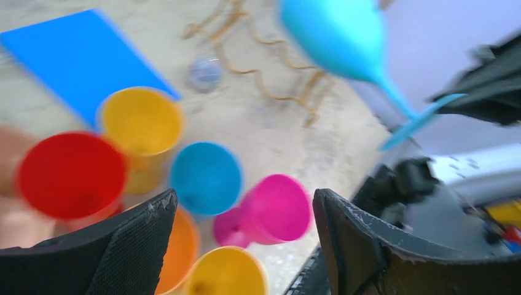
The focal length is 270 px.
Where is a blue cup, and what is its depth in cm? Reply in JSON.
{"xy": [205, 173], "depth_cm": 34.2}
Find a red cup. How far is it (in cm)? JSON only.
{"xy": [71, 175], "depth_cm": 27.3}
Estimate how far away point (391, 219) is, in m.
0.616
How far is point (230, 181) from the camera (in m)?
0.321
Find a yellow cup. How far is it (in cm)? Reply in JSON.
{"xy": [227, 273], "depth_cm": 30.2}
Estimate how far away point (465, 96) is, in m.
0.195
